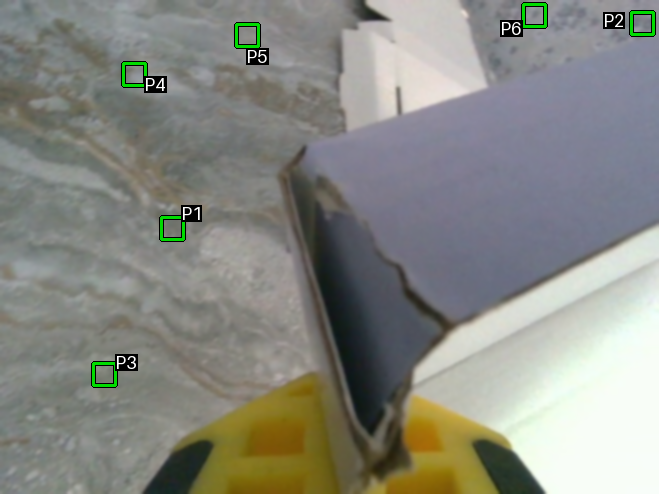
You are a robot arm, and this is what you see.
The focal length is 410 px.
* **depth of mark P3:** 18.9 cm
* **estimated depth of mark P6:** 62.0 cm
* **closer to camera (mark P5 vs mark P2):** mark P5
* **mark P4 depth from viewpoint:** 23.3 cm
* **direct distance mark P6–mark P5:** 53.5 cm
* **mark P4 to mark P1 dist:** 9.4 cm
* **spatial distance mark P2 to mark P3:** 73.2 cm
